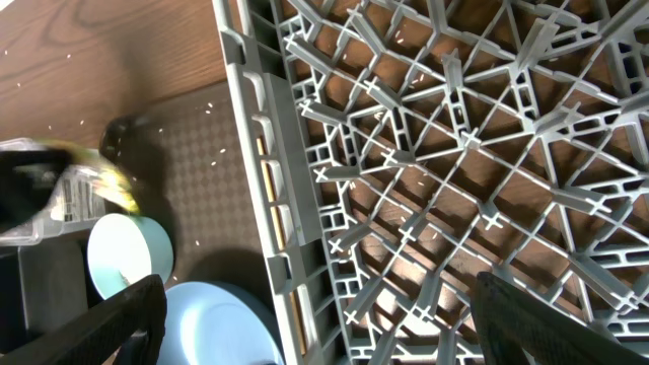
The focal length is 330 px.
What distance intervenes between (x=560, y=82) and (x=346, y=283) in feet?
0.806

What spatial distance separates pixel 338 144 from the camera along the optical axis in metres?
0.324

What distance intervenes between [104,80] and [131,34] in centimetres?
8.2

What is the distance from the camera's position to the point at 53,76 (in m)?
0.532

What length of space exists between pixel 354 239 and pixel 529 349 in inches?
7.89

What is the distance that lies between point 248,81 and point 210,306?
0.882ft

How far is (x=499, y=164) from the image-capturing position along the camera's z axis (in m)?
0.270

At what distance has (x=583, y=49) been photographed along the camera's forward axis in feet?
0.793

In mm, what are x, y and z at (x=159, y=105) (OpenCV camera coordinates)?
(-214, -99, 434)

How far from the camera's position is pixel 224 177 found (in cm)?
39.2

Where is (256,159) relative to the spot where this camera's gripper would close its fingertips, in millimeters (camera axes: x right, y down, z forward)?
(-52, -52, 168)

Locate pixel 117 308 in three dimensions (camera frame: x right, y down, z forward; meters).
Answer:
(-0.048, 0.030, 0.077)

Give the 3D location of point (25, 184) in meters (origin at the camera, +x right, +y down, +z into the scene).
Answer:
(-0.284, 0.003, 0.313)

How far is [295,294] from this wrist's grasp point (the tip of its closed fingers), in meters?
0.196

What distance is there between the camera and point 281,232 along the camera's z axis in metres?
0.275

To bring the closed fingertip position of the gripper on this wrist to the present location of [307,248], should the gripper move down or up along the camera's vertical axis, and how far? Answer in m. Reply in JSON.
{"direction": "down", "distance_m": 0.028}

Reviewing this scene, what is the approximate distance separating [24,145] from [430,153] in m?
0.466

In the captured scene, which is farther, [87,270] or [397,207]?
[87,270]

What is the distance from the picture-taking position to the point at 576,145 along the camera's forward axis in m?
0.243

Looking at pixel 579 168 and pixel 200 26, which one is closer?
pixel 579 168

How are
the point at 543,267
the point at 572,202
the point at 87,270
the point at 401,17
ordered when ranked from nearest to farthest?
the point at 572,202 < the point at 543,267 < the point at 401,17 < the point at 87,270

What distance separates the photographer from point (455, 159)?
0.282 metres

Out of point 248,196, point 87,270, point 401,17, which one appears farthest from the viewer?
point 87,270

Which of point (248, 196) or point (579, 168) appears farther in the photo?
point (248, 196)

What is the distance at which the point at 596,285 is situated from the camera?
0.669 feet

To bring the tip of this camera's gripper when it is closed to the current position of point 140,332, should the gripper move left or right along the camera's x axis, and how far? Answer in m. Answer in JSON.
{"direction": "left", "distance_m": 0.048}

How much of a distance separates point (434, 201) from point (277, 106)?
0.166 metres
